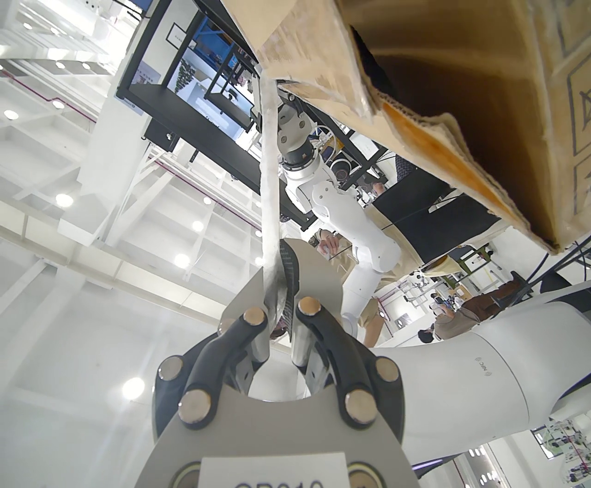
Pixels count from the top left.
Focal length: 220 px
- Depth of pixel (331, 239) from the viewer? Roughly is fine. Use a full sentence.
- From where the picture was taken, pixel (331, 239) is about 114cm away.
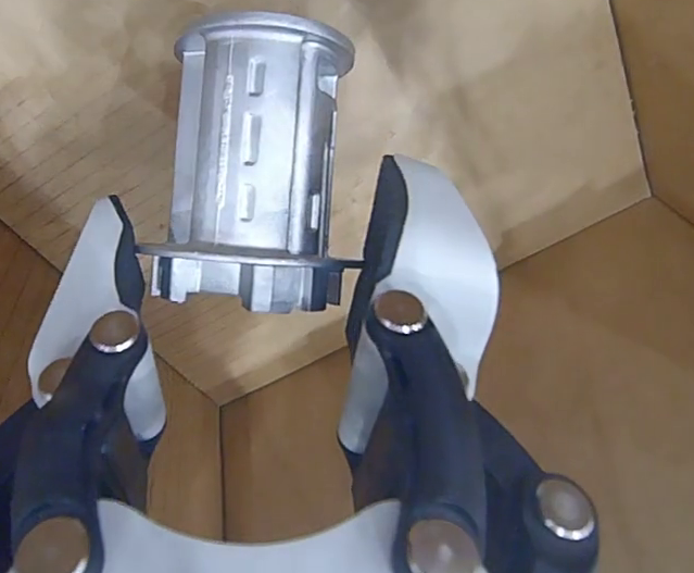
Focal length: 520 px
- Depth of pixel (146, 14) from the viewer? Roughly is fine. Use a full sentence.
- From where the picture was taken, pixel (146, 14) is about 14cm away.
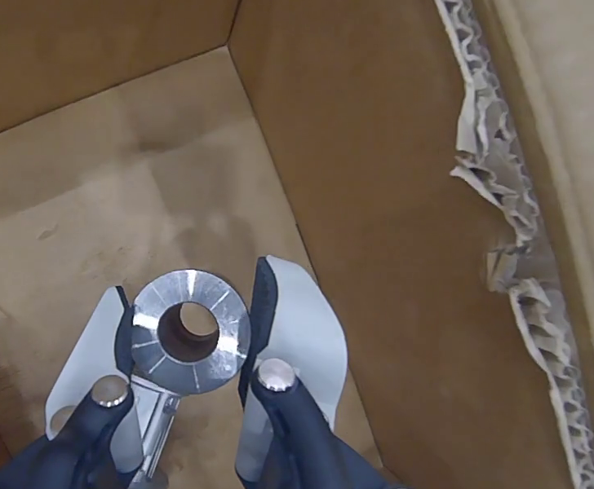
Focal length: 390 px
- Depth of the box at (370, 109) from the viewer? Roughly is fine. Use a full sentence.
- From where the picture was taken, the box at (370, 109) is about 14cm away.
